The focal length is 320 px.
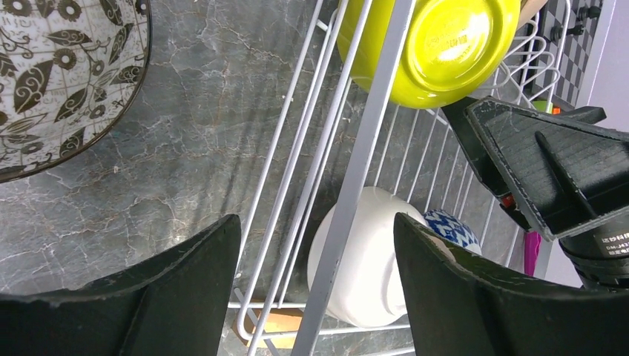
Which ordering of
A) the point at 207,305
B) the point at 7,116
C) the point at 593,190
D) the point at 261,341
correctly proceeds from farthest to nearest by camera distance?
1. the point at 261,341
2. the point at 593,190
3. the point at 7,116
4. the point at 207,305

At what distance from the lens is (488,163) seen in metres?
0.258

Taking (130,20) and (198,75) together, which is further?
(198,75)

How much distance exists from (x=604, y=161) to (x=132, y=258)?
257mm

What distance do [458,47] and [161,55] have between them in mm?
166

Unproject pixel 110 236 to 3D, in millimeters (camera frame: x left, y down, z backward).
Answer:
(114, 31, -173)

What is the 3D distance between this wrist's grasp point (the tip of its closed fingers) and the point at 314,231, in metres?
0.120

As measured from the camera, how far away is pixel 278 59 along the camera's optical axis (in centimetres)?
22.2

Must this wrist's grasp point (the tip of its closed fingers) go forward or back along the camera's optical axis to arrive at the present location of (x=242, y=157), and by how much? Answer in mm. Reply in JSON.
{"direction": "forward", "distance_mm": 66}

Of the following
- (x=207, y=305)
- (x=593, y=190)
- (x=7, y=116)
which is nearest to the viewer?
(x=207, y=305)

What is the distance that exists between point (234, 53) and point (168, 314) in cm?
16.8

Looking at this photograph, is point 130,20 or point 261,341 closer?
point 130,20

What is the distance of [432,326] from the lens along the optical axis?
9.7 cm

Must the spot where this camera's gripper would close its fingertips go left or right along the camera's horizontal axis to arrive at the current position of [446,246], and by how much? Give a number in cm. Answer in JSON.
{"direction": "right", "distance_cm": 4.2}

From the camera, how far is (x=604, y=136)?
6.13 inches

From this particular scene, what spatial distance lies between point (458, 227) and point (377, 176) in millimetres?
93

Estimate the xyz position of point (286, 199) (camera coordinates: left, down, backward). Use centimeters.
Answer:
(2.5, 1.5, -24.4)

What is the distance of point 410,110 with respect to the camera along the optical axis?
327mm

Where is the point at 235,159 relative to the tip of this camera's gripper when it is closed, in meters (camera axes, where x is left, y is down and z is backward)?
(0.054, -0.031, -0.063)

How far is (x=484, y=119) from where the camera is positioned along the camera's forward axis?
0.168 meters

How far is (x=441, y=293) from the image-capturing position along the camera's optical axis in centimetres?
9.0

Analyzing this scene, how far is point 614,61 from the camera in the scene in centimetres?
65.6

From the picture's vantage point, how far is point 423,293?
104mm

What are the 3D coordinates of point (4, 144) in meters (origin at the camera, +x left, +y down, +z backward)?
(0.115, -0.012, -0.116)

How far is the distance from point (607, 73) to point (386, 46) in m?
0.801

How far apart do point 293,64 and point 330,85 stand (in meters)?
0.038

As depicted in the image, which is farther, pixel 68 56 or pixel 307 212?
pixel 307 212
